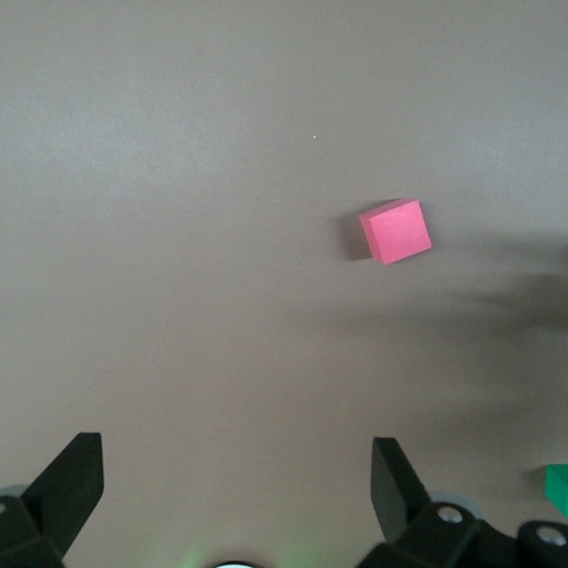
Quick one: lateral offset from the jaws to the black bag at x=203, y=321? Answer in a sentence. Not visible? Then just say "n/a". n/a
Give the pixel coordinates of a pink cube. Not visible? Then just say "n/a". x=397, y=231
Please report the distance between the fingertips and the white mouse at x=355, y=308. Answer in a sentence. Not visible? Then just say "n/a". n/a
